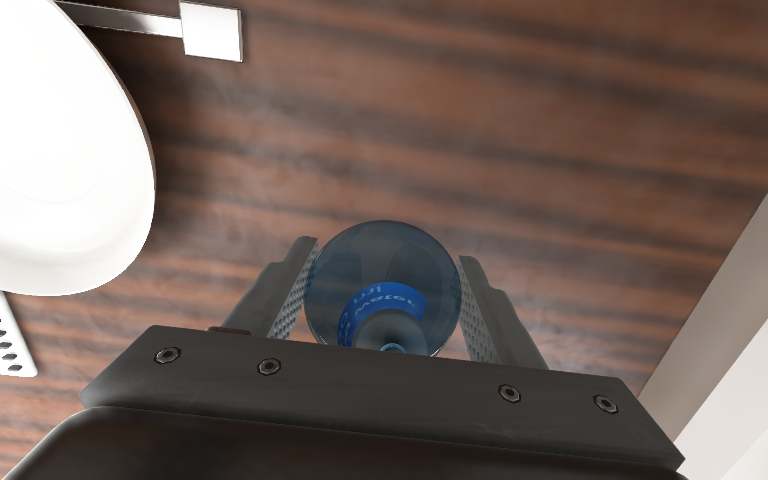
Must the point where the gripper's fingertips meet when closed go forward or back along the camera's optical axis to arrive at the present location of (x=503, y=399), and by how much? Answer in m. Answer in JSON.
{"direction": "back", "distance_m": 0.097}

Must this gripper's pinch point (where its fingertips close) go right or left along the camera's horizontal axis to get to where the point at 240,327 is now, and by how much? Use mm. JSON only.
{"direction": "left", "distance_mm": 42}

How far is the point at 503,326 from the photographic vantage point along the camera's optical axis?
0.360 ft

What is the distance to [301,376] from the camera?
66 millimetres

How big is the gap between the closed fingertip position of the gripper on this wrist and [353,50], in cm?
18.1

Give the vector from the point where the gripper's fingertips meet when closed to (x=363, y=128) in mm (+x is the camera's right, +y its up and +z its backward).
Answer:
(-18, 105, -109)

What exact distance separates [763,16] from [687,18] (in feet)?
0.177

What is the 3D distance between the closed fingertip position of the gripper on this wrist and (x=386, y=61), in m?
0.174

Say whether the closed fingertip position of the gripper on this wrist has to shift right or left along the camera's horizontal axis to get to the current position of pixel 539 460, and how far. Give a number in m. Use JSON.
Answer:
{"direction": "right", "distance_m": 0.026}

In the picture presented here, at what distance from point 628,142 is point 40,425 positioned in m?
0.764

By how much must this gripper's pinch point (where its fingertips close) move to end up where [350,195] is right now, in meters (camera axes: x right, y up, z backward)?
(-0.032, 0.053, -0.134)

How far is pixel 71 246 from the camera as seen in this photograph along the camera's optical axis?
0.304 m

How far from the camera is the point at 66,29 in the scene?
0.228 m

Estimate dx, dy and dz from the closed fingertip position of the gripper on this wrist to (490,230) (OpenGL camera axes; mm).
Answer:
(100, 21, -146)

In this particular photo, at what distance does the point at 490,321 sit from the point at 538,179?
21.8cm

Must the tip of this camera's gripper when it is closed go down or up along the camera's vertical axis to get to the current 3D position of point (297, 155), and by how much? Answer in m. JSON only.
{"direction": "up", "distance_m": 0.085}

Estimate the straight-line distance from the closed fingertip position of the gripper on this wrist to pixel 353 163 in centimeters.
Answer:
14.7

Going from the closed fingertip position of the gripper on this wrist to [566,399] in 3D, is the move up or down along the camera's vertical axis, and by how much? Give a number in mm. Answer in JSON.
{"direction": "down", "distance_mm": 22}

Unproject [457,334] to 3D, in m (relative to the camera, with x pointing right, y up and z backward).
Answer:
(0.082, -0.105, -0.362)

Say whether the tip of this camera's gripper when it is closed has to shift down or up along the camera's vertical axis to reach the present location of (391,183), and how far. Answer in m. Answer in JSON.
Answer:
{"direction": "up", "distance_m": 0.063}
